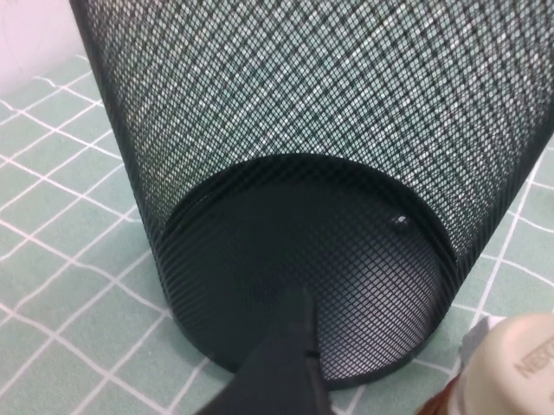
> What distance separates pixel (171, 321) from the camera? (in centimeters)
30.9 cm
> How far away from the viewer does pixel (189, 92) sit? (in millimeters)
168 mm
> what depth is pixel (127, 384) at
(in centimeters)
4.4 cm
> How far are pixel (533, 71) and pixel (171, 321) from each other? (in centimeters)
22.9 cm
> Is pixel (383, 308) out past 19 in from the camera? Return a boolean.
false
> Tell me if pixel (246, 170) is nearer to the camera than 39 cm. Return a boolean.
true
